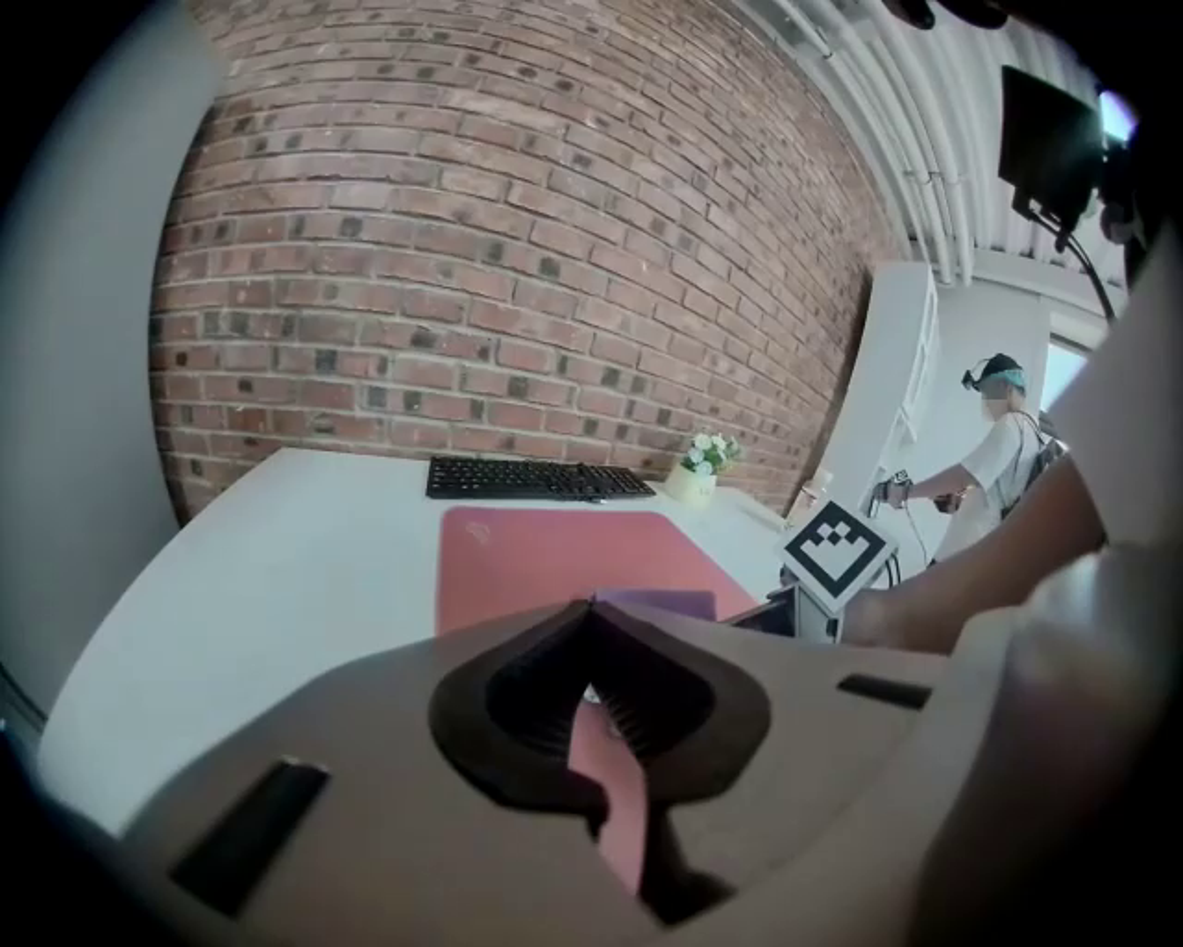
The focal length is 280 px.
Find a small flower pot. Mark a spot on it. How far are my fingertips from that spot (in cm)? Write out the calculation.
Where the fingertips would meet: at (608, 599), depth ~ 11.0 cm
Small flower pot: at (692, 489), depth ~ 63.6 cm
Ahead = object depth - fingertip depth = 63.6 - 11.0 = 52.6 cm
Right of the fingertips ~ 23.7 cm
Down from the fingertips ~ -1.0 cm
Distance = sqrt(ahead**2 + right**2 + down**2) = sqrt(52.6**2 + 23.7**2 + (-1.0)**2) = 57.7 cm
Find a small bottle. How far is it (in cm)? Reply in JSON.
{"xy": [810, 494], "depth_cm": 55.3}
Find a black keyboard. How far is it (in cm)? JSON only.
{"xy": [453, 478], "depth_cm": 43.2}
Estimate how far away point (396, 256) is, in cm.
34.3
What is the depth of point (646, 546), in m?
0.429
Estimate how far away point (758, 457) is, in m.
0.957
